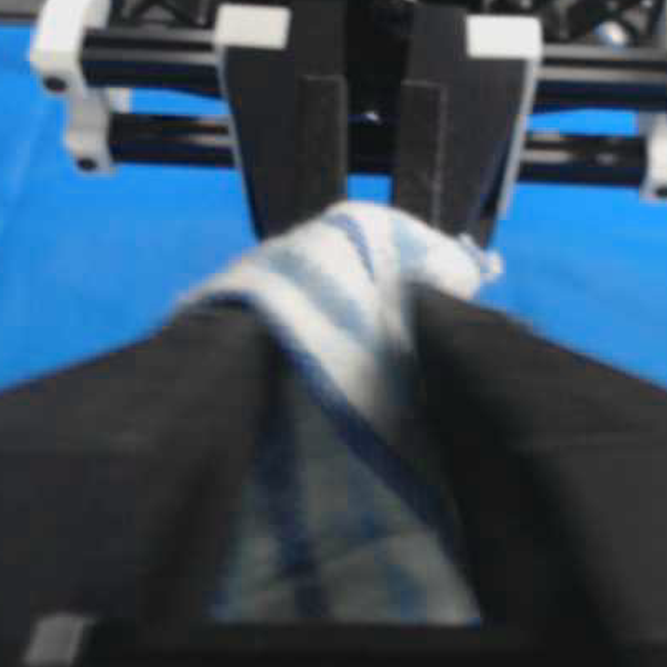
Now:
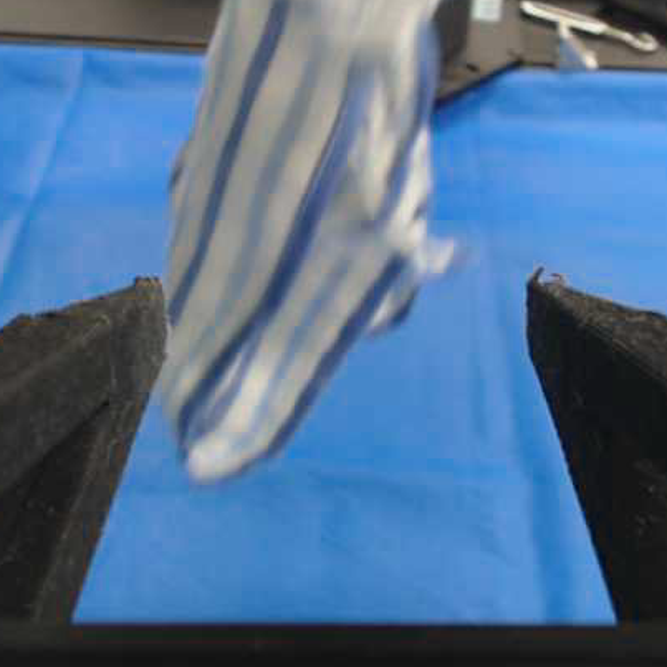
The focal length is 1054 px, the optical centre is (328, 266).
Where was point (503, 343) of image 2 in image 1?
hidden
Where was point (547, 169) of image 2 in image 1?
hidden
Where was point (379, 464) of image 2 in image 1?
hidden
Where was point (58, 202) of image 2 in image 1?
[42, 205]
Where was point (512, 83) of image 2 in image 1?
hidden
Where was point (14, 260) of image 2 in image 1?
out of view
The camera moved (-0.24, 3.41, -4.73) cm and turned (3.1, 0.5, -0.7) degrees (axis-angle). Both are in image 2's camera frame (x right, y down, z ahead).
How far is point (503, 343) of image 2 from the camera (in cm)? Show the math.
In image 1: hidden, so can't triangulate
Depth ≈ 54.9 cm
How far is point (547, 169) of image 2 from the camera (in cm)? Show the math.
In image 1: hidden, so can't triangulate
Depth ≈ 66.7 cm
